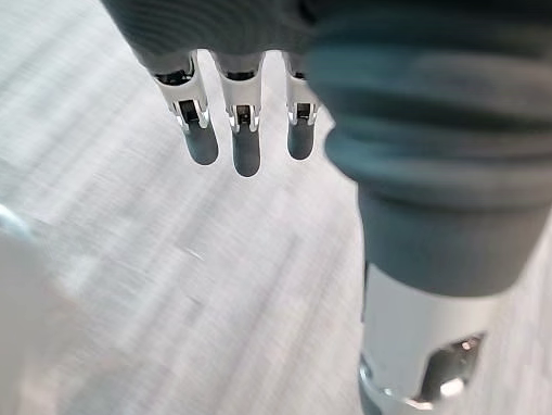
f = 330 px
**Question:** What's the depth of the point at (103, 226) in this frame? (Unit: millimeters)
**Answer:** The camera is 507 millimeters from the point at (103, 226).

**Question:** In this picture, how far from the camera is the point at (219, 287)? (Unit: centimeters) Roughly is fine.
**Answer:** Somewhere near 58 centimeters.

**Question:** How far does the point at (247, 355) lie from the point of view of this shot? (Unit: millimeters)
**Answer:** Depth: 584 millimeters.

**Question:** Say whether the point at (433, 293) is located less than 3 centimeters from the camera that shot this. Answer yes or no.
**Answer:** no

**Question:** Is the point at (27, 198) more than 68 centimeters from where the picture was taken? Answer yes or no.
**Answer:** no

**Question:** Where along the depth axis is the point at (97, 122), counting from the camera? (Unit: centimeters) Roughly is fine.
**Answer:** Somewhere near 54 centimeters.

